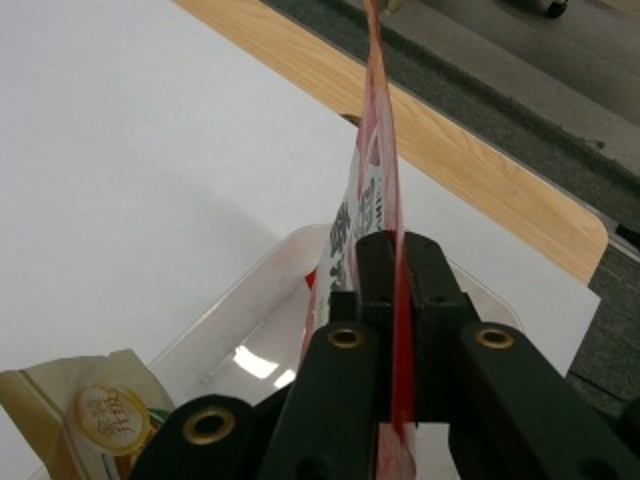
Prompt: which is nearer, the pouch at pixel (93, 415) or the tray at pixel (263, 309)
Answer in JSON.
Response: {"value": "pouch"}

Prompt: Work out how far the surface at (161, 219) is from the camera's viewpoint. I need it in metres. Roughly is fine. Answer in JSON.
Response: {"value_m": 0.32}

Prompt: Tell me if the surface at (321, 377) is beyond 0.14 meters from the camera. Answer in JSON.
Response: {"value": false}

Prompt: I'm trying to tell which is farther from the camera, the surface at (251, 331) or the surface at (557, 193). Answer in JSON.
Response: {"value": "surface at (557, 193)"}

Prompt: For this image, determine the depth of the surface at (519, 147). I need it in metres. Roughly is fine. Answer in JSON.
Response: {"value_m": 1.21}

